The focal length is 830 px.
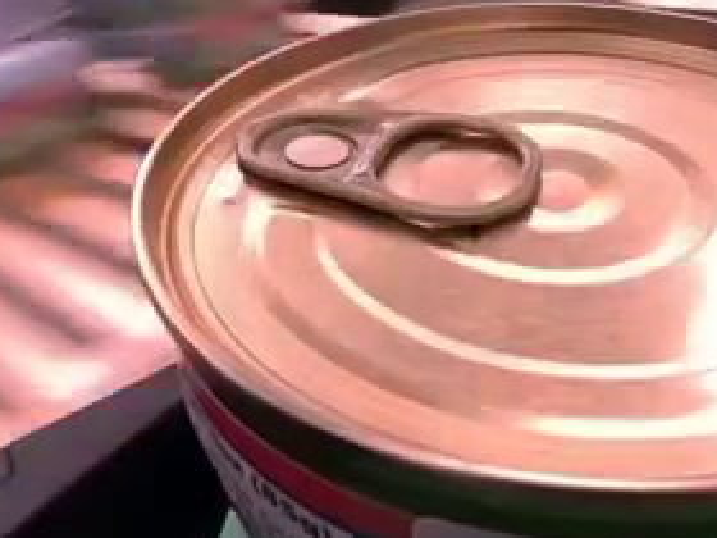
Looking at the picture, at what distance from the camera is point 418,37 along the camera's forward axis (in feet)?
0.355

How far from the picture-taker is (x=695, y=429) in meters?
0.065

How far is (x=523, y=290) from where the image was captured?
0.078m

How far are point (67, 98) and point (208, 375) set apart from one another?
336 millimetres

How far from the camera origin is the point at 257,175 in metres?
0.089

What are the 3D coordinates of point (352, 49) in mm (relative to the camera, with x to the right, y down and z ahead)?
(-1, -28, 107)

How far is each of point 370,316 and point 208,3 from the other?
1.095ft

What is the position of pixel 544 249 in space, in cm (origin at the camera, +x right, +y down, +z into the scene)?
(1.9, -0.2, 8.1)

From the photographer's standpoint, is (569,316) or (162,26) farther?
(162,26)

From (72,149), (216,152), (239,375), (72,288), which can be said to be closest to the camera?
(239,375)

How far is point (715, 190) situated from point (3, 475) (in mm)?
74

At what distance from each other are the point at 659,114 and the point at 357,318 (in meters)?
0.048

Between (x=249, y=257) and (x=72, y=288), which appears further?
(x=72, y=288)

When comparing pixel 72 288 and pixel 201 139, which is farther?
pixel 72 288

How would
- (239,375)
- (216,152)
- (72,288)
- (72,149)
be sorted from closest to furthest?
1. (239,375)
2. (216,152)
3. (72,288)
4. (72,149)

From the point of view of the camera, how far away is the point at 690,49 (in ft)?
0.345

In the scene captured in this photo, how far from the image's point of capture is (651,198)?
0.283 feet

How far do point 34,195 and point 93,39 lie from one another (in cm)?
9.0

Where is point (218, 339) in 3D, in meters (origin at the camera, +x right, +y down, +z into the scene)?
(-0.011, 0.006, 0.073)

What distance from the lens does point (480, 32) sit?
0.110 meters

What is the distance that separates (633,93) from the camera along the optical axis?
0.328 ft

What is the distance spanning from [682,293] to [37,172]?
335 mm

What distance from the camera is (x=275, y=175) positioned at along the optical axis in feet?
0.288
